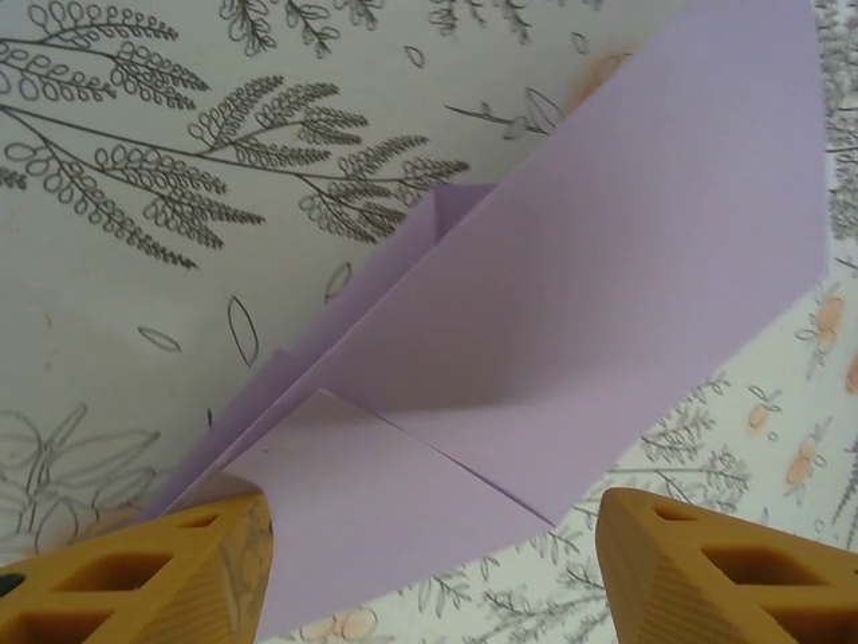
remaining gripper advance to the paper near <377, 513> (centimeters) = 1.8
fingertip-to-paper near <377, 513> lateral offset (centimeters; use signs: + is right) = -1.2
